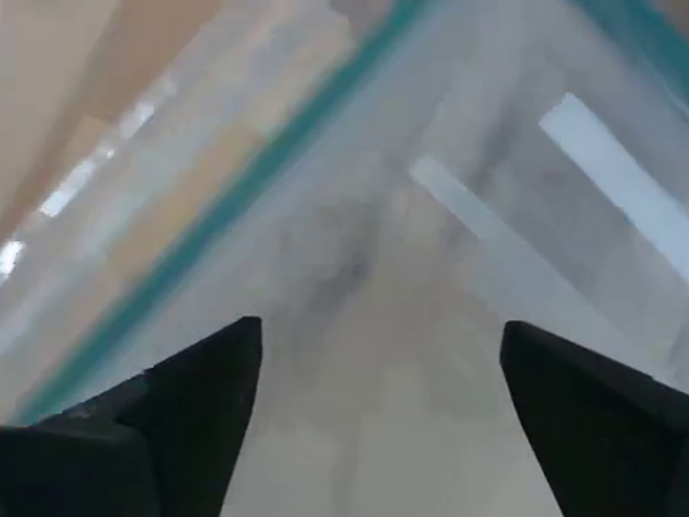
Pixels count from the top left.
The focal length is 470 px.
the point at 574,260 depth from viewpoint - 19 centimeters
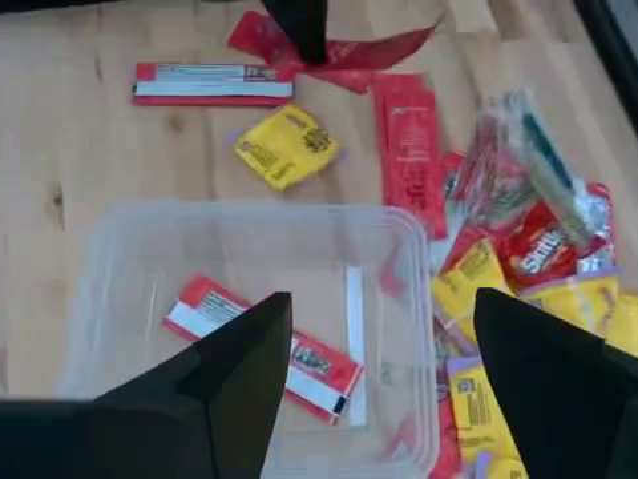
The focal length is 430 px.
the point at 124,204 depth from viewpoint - 37 centimeters
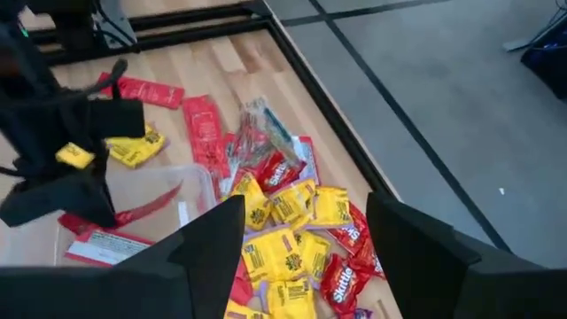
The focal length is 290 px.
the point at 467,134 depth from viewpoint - 179 centimeters
